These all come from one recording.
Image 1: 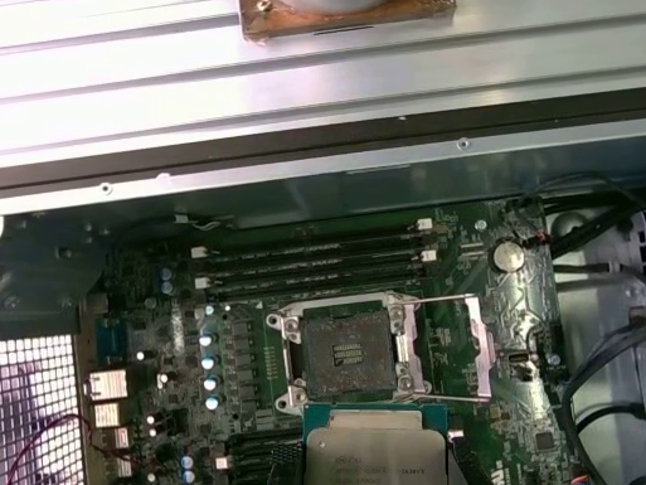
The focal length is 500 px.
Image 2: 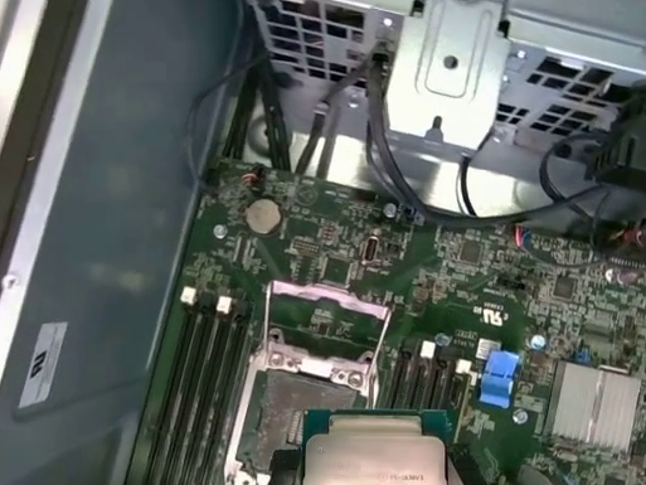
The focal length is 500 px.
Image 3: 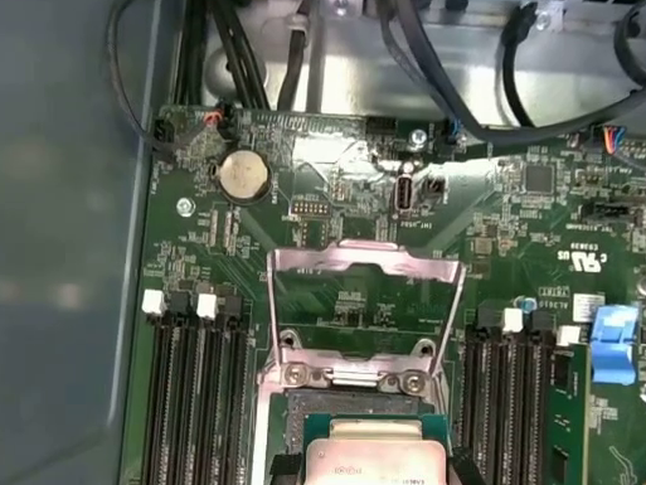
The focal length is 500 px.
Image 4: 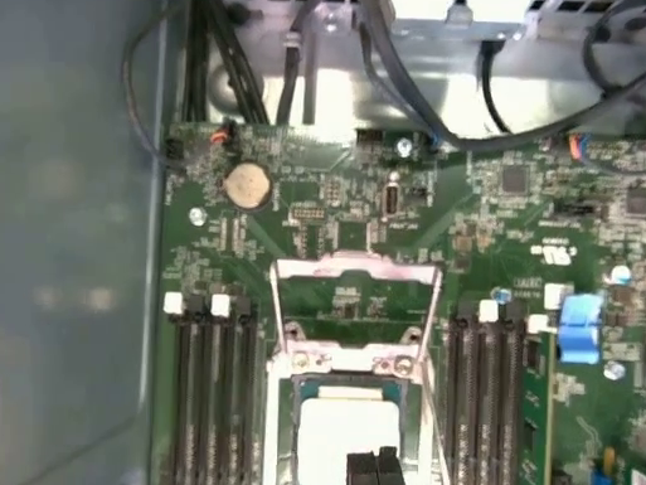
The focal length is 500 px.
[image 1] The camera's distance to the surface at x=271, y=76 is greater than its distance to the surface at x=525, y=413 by 0.055 metres.
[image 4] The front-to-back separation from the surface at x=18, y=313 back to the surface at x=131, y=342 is 0.071 metres.
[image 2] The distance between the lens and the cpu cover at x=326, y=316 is 0.289 metres.
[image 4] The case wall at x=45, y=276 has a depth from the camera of 0.154 metres.
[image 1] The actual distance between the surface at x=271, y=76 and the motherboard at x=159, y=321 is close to 0.191 metres.
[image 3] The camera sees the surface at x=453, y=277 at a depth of 0.154 metres.
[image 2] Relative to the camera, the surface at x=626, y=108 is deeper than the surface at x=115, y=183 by 0.049 metres.
